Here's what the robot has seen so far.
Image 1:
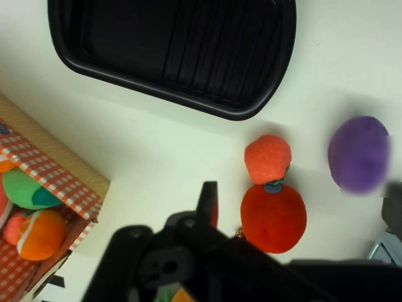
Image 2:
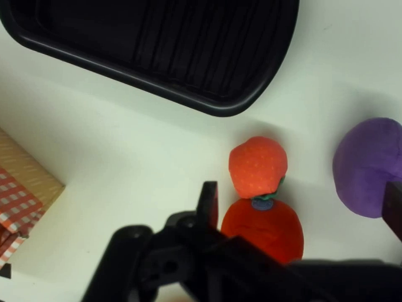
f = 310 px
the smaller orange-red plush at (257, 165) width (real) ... 0.05 m.
